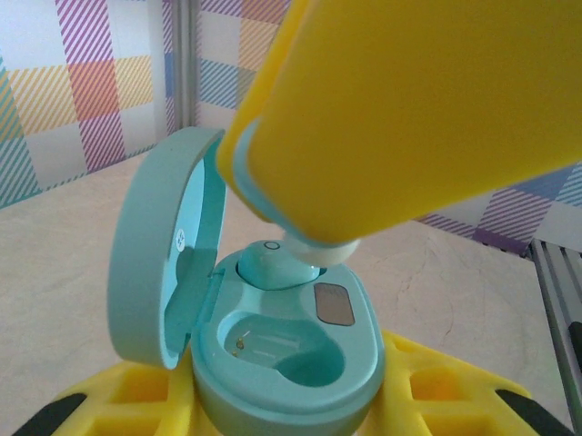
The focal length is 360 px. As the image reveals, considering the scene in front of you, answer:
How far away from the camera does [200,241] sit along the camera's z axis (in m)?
0.101

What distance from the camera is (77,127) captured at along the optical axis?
0.580 meters

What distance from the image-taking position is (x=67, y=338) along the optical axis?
33.3 cm

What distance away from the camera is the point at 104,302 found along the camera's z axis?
1.228 feet

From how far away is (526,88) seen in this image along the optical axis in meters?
0.028

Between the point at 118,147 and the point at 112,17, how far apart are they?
21.8cm

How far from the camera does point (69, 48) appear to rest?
1.731ft

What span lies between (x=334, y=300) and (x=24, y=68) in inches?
23.00

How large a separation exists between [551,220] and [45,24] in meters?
0.834

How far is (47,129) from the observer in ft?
1.751

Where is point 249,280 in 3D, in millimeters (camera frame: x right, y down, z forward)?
(-9, 15, 87)

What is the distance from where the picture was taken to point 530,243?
622 mm

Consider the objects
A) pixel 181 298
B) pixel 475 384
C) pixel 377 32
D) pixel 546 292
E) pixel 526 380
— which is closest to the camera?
pixel 377 32

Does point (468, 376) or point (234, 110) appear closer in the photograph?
point (468, 376)

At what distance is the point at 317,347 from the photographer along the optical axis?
0.237ft

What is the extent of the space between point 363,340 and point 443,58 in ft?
0.184

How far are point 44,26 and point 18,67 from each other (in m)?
0.068

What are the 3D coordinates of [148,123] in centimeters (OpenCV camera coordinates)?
(-28.1, -19.5, 72.8)

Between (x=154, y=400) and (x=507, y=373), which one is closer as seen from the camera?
(x=154, y=400)

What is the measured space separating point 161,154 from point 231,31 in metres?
0.724

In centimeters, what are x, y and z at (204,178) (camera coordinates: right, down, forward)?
(-2.2, -1.1, 9.4)

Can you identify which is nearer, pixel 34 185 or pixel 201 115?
pixel 34 185

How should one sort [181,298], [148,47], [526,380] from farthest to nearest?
1. [148,47]
2. [526,380]
3. [181,298]
